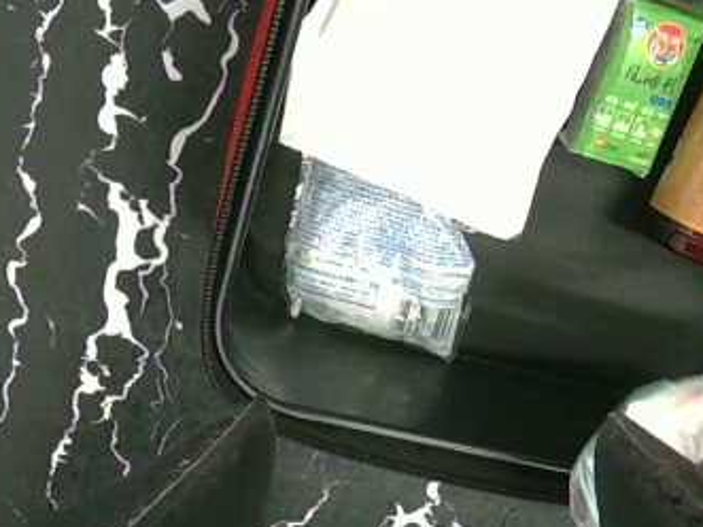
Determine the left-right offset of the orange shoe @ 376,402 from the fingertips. This image doesn't seem to have an orange shoe in it.
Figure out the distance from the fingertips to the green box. Roughly 188 mm.
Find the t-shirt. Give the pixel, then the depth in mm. The camera can't see the t-shirt from here.
